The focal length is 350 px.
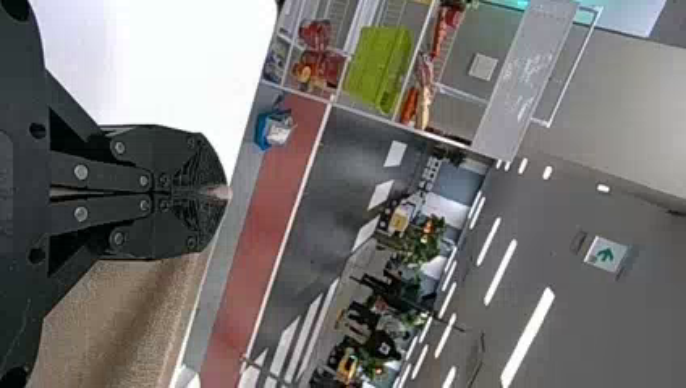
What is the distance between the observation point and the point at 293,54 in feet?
5.414

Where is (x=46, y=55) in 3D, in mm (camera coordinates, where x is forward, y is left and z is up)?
(359, 307, 142)

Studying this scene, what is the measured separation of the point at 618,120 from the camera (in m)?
1.792

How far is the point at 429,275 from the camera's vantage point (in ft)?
41.546

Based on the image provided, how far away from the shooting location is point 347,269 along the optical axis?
23.414 feet

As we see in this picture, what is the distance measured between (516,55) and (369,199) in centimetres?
528.0

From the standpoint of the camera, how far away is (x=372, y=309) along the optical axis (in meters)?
8.914

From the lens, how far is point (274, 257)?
11.357 ft

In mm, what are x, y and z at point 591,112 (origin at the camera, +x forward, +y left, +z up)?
(1825, -1305, 423)

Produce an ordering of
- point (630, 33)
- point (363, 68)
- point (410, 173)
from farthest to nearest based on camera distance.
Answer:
1. point (410, 173)
2. point (630, 33)
3. point (363, 68)

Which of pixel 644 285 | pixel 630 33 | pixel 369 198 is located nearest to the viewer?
pixel 630 33

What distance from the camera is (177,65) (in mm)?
512

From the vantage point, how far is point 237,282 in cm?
290.7

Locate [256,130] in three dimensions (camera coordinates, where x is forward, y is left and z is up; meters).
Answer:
(2.253, 0.558, 0.402)

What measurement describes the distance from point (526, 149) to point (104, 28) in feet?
6.838

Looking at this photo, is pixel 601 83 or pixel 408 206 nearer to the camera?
pixel 601 83

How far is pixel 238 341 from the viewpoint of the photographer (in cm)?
344.5

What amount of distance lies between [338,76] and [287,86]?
0.249m

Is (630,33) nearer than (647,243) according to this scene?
Yes

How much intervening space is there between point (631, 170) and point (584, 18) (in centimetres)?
83.0

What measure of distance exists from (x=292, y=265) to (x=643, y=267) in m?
3.136

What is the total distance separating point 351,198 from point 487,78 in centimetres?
355.2

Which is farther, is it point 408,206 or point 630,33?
point 408,206
